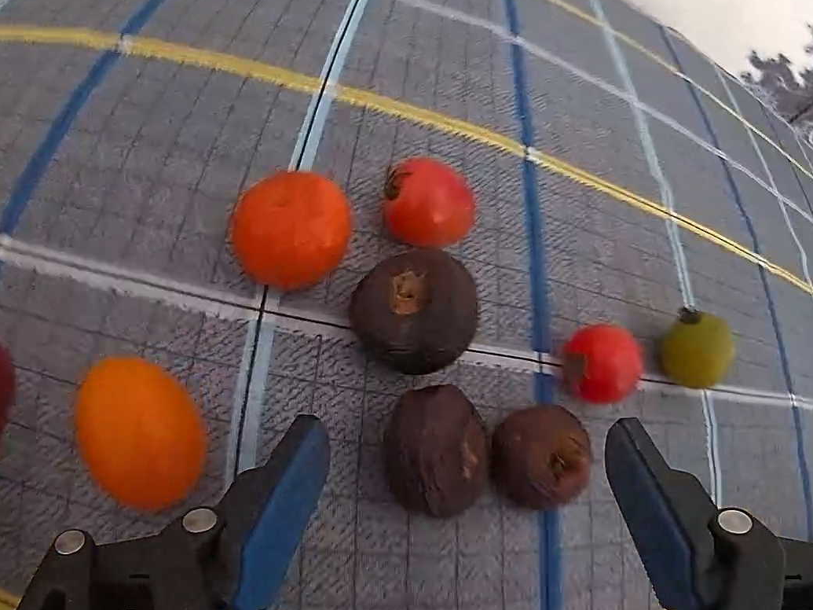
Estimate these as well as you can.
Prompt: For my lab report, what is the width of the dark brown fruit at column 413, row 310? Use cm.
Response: 3.8

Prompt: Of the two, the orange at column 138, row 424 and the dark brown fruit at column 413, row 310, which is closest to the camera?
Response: orange

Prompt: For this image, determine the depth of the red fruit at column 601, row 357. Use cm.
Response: 16.7

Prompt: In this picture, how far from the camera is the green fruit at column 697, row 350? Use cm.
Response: 19.2

